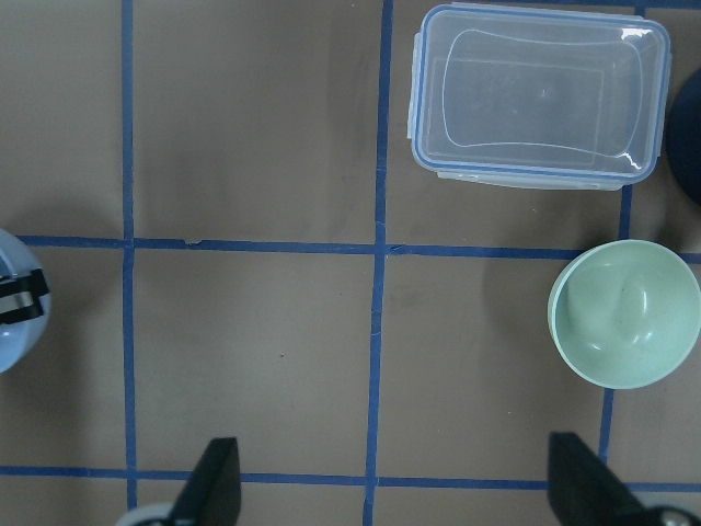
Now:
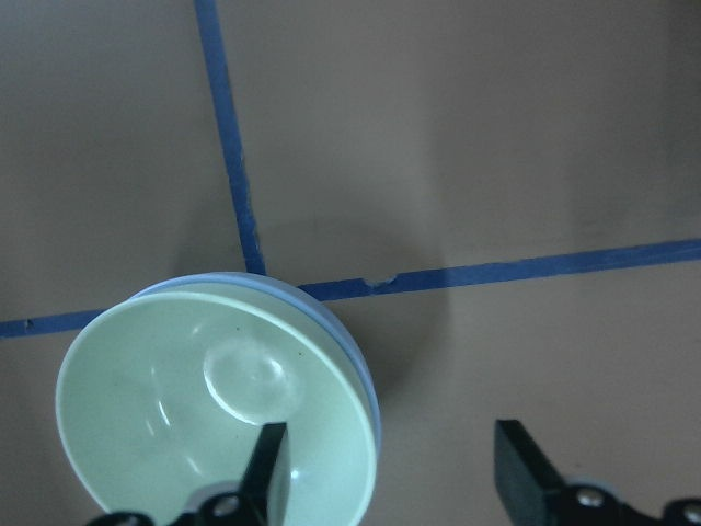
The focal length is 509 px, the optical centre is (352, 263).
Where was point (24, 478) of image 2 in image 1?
out of view
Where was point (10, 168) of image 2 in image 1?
[2, 152]
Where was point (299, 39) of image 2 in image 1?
[170, 120]
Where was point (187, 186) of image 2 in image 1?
[100, 178]
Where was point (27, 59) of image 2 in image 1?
[28, 100]
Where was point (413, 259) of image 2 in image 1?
[210, 233]
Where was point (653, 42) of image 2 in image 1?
[324, 153]
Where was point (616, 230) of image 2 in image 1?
[305, 233]
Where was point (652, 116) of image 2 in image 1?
[322, 184]
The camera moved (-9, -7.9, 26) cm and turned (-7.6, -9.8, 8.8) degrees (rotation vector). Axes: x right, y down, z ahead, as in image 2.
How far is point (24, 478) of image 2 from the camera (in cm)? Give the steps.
Same point in image 1: out of view, so can't triangulate
Depth ≈ 31.6 cm
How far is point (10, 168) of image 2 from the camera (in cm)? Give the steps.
Same point in image 1: (2, 152)
Lens distortion: small
Corrected for the turn = (2, 152) rotated by (7.6, 9.8, -8.8) degrees = (93, 139)
Parallax in x = 93 − 10 = 83 px
Pixels from centre = 93 − 352 = -259 px
Depth = (focal length × move right − pixels from centre × move ahead) / parallax = (509 × (-9) − (-259) × 26) / 83 = (-4581 − (-6734)) / 83 = 2153 / 83 = 25.9 cm
